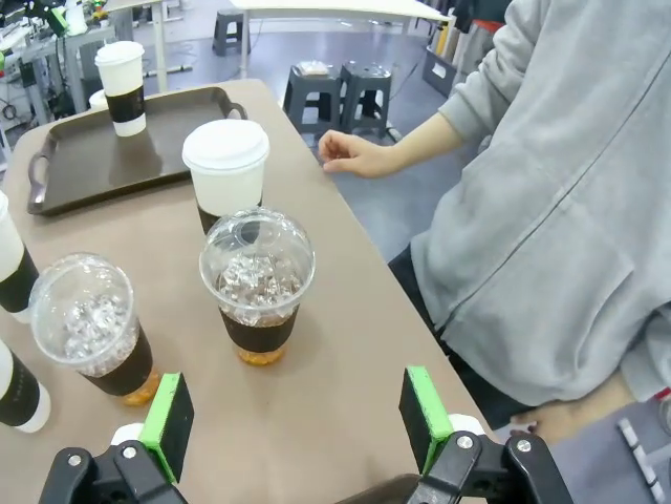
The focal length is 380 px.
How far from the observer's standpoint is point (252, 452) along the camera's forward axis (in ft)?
1.072

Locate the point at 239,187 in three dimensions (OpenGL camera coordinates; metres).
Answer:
(-0.096, 0.074, -0.367)

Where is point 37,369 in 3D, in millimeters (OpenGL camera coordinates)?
(-347, -125, -330)

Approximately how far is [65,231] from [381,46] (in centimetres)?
416.4

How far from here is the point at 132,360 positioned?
26.9 cm

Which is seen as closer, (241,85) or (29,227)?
(29,227)

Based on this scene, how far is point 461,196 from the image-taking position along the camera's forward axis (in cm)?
50.5

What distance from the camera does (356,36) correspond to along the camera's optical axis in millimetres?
3944

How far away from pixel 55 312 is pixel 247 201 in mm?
230

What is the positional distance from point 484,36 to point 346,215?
96.44 inches

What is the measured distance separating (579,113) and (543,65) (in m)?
0.087

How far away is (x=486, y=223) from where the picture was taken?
43.3 centimetres

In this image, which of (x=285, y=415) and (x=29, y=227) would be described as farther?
(x=29, y=227)

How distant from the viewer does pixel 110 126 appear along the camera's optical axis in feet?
2.071

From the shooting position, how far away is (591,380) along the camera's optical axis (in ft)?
1.219

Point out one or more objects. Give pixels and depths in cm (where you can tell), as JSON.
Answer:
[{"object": "clear cups", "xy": [92, 327]}, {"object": "back white cup", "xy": [225, 169], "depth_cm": 34.1}]

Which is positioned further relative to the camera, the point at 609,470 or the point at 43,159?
the point at 609,470

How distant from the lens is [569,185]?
1.093 feet
